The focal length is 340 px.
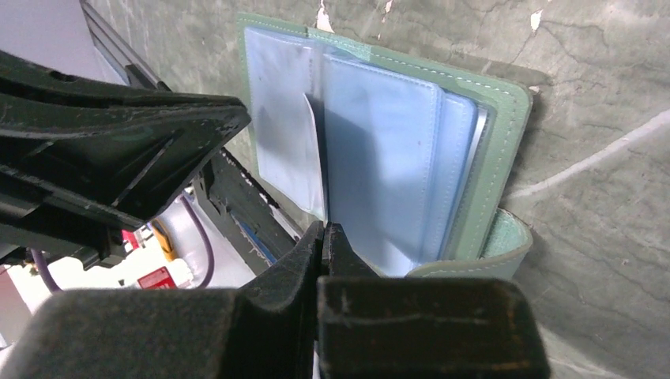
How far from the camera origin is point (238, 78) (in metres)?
0.223

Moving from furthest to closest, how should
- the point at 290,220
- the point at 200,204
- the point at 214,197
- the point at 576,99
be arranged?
the point at 200,204
the point at 214,197
the point at 290,220
the point at 576,99

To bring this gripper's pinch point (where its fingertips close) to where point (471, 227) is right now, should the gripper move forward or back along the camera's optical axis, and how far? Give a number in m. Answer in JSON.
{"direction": "back", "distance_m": 0.030}

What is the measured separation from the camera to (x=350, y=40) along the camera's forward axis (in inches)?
5.37

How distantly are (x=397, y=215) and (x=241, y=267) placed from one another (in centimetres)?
28.2

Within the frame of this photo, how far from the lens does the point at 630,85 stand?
0.255 ft

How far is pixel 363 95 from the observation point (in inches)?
5.34

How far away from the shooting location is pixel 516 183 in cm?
10.7

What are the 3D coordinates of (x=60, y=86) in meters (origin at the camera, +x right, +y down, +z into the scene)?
(-0.119, -0.043, 0.143)

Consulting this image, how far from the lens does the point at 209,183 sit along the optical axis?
0.341m

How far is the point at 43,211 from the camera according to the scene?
0.482ft

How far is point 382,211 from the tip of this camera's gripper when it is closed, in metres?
0.025

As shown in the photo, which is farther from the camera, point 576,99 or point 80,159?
point 80,159

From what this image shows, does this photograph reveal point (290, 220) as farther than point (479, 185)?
Yes

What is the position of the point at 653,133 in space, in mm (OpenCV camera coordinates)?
(72, -13, 78)

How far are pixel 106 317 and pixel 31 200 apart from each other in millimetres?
141

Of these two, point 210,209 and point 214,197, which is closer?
point 214,197

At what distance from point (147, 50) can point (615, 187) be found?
1.329ft

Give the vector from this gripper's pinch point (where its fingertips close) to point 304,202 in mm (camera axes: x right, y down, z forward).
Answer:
(-16, -10, 55)

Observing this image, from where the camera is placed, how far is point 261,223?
11.36 inches

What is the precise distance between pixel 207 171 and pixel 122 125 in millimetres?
187

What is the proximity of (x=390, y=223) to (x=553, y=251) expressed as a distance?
0.062 meters

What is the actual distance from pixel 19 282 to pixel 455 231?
3.503ft

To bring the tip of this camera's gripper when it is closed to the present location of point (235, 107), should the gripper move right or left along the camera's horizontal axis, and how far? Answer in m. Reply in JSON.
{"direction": "left", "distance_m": 0.049}

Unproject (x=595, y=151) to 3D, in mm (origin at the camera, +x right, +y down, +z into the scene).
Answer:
(66, -9, 88)

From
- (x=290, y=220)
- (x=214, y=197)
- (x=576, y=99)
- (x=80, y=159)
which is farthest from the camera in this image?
(x=214, y=197)

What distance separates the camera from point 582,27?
0.080 metres
